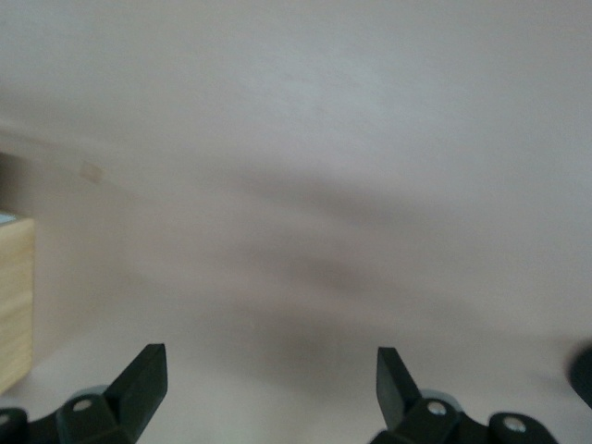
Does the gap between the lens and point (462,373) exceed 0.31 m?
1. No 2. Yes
2. Yes
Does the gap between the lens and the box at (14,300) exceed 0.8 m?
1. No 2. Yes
1. No
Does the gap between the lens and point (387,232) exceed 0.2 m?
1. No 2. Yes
2. Yes
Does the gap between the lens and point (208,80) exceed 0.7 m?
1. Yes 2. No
2. No
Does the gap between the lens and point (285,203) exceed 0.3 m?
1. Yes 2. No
1. Yes
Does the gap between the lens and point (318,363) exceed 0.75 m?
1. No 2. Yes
1. No
